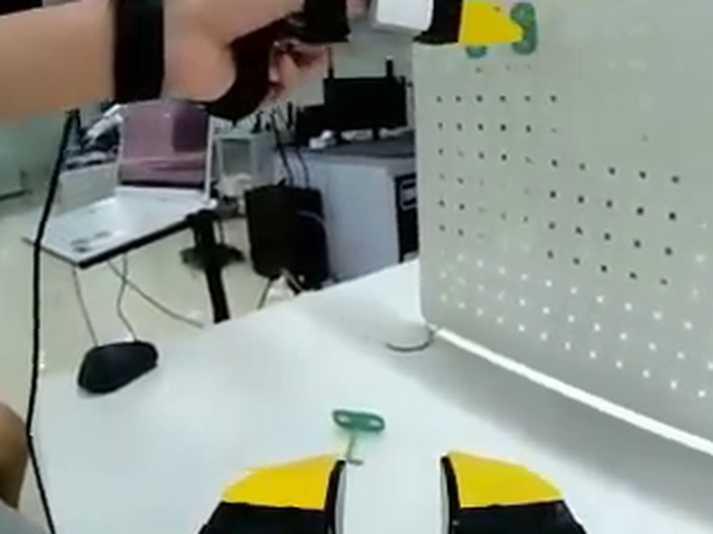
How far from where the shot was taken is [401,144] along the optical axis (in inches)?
110.19

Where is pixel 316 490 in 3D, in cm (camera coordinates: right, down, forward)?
(-0.9, 4.6, 9.0)

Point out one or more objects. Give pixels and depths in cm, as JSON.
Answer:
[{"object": "white table", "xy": [340, 356], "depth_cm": 49.4}, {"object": "small green hook assembly", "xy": [356, 427], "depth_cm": 37.2}]

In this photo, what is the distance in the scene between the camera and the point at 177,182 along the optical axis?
29.90 inches

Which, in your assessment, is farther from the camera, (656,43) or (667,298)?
(667,298)

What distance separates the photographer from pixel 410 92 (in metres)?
3.38

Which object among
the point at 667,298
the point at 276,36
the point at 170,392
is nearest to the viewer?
the point at 276,36

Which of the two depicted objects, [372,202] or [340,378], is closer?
[340,378]

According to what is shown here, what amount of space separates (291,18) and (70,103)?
0.12 m

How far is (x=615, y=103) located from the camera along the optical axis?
285 millimetres

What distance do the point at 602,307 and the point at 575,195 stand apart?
0.303ft

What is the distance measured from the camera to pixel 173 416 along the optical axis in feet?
1.31

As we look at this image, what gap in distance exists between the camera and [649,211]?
0.29m

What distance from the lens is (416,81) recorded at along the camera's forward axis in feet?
1.46

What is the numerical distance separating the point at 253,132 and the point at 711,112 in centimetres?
520.5

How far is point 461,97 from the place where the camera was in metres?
0.40

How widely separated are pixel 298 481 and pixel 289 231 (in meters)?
2.64

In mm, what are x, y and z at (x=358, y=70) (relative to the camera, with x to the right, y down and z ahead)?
(3, -2047, 4631)
